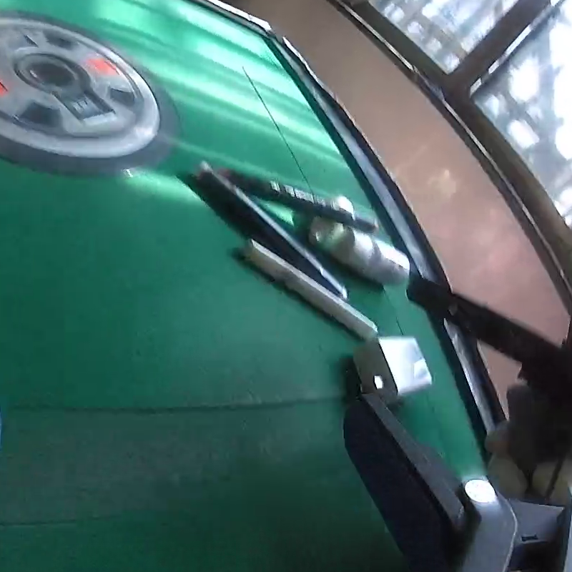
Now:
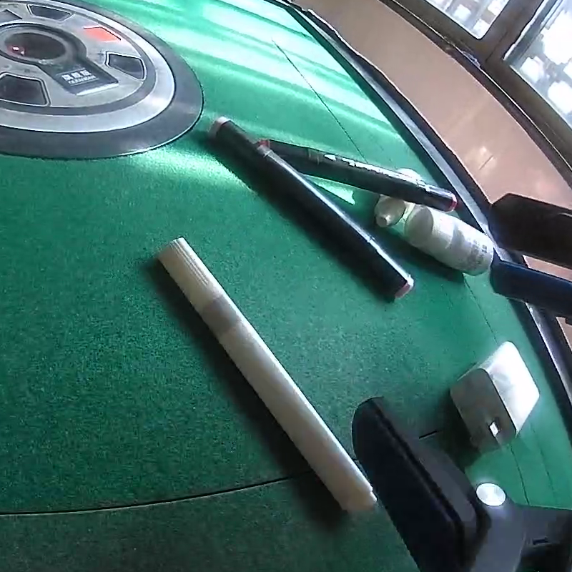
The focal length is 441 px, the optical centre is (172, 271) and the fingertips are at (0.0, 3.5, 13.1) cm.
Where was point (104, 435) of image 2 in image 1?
[101, 385]
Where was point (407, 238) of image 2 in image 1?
[334, 253]
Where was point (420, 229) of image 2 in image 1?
[344, 246]
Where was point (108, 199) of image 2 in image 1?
[104, 210]
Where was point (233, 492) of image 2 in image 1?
[193, 421]
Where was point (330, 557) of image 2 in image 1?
[262, 469]
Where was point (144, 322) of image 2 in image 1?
[129, 305]
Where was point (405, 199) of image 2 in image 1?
[336, 221]
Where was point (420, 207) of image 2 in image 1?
[345, 229]
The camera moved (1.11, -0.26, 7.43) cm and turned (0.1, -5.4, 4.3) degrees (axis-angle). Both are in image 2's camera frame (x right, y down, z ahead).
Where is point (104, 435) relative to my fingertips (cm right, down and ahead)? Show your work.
Match in image 1: (101, 385)
Lens distortion: too large to triangulate
Depth ≈ 12.5 cm
Right of the camera ≈ -2.0 cm
Down from the camera ≈ 4.9 cm
From the fingertips = (right, down, depth) - fingertips = (-2.0, 4.9, 12.5) - (0.0, 3.5, 13.1) = (-2.0, 1.4, -0.6) cm
If I closed now, would that point be between the fingertips? maybe
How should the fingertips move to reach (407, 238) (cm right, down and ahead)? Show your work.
Match in image 1: (334, 253)
Lens distortion: too large to triangulate
Depth ≈ 26.3 cm
Right of the camera ≈ 15.7 cm
Down from the camera ≈ -2.2 cm
From the fingertips = (right, down, depth) - fingertips = (15.7, -2.2, 26.3) - (0.0, 3.5, 13.1) = (15.7, -5.7, 13.2) cm
If I closed now, would that point be between the fingertips? no
